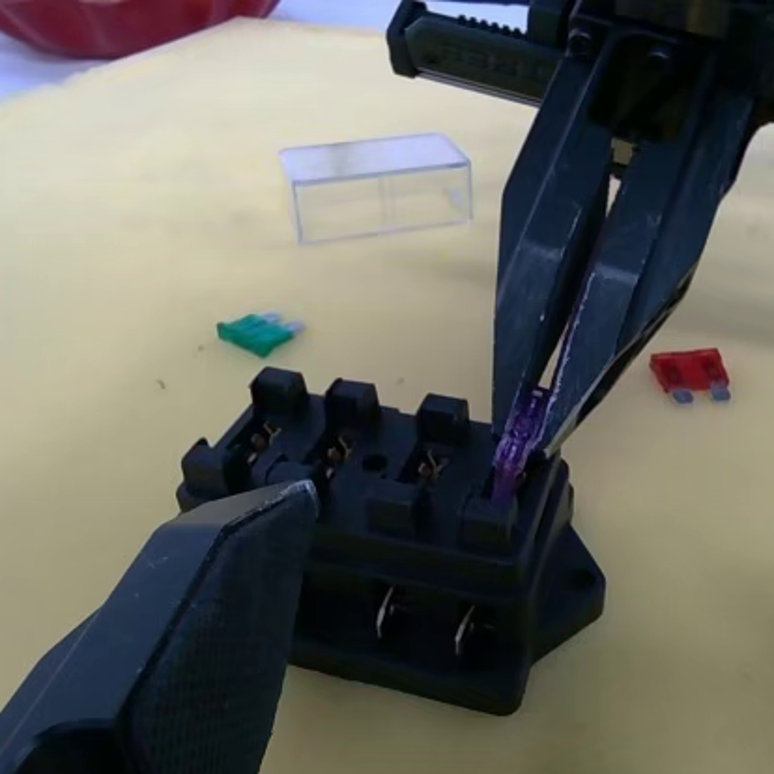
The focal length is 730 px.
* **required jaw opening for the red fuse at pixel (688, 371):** 2.1 cm
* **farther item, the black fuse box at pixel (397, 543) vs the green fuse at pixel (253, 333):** the green fuse
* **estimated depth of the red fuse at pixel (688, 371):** 20.8 cm
